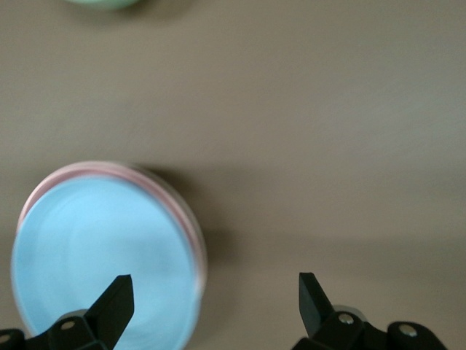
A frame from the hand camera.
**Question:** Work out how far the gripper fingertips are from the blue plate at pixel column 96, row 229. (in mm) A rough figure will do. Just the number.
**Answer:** 178

